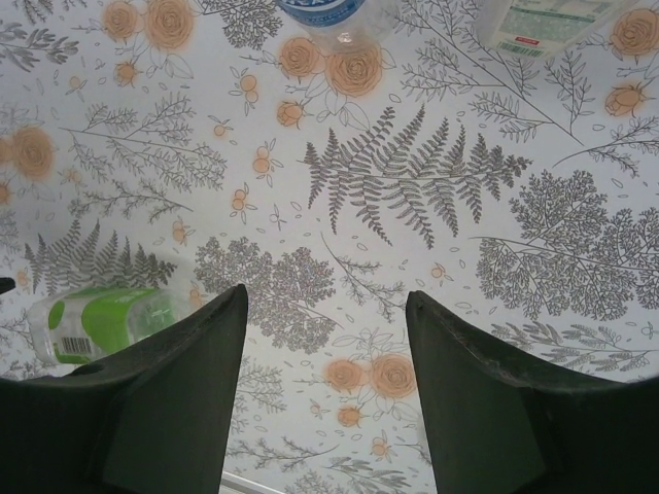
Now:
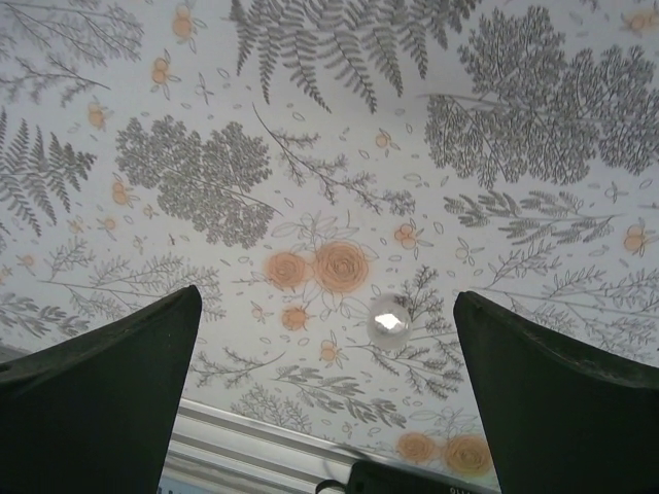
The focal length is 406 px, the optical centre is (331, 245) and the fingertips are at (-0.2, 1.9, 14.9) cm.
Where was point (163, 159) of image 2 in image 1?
[237, 272]
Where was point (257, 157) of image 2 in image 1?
[323, 278]
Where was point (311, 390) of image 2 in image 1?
[361, 480]
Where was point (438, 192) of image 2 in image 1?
[486, 319]
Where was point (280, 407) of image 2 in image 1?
[331, 492]
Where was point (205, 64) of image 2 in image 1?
[280, 197]
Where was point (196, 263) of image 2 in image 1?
[261, 363]
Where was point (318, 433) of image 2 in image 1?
out of view
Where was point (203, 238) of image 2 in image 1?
[269, 342]
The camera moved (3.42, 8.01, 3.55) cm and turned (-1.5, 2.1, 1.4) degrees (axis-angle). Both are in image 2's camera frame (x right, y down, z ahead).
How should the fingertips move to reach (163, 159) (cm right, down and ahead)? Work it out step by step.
Match in image 1: (237, 272)
Lens distortion: small
Without the rotation = (237, 272) rotated by (1.5, -2.1, -1.4) degrees = (222, 264)
Shift in y = 264 - 159 = 105 px
Pixels from centre = 264 - 245 = 19 px
Depth = (focal length * move down - pixels from centre * move ahead) / shift = (406 * 8.01 - 19 * 3.55) / 105 = (3252.06 - 67.45) / 105 = 3184.61 / 105 = 30.3 cm
Right of the camera = (x - centre x) * depth / focal length = (163 - 331) * 30.3 / 406 = -12.5 cm
Down from the camera = (y - centre y) * depth / focal length = (159 - 245) * 30.3 / 406 = -6.4 cm
Offset = (right, down, depth) - fingertips = (-12.5, -6.4, 30.3) - (-0.2, 1.9, 14.9) = (-12.3, -8.3, 15.4) cm
Between the fingers? no
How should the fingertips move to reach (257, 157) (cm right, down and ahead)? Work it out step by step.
Match in image 1: (323, 278)
Lens distortion: small
Without the rotation = (323, 278) rotated by (1.5, -2.1, -1.4) degrees = (309, 268)
Shift in y = 268 - 157 = 111 px
Pixels from centre = 268 - 245 = 23 px
Depth = (focal length * move down - pixels from centre * move ahead) / shift = (406 * 8.01 - 23 * 3.55) / 111 = (3252.06 - 81.65) / 111 = 3170.41 / 111 = 28.6 cm
Right of the camera = (x - centre x) * depth / focal length = (257 - 331) * 28.6 / 406 = -5.2 cm
Down from the camera = (y - centre y) * depth / focal length = (157 - 245) * 28.6 / 406 = -6.2 cm
Offset = (right, down, depth) - fingertips = (-5.2, -6.2, 28.6) - (-0.2, 1.9, 14.9) = (-5.0, -8.1, 13.7) cm
Between the fingers? no
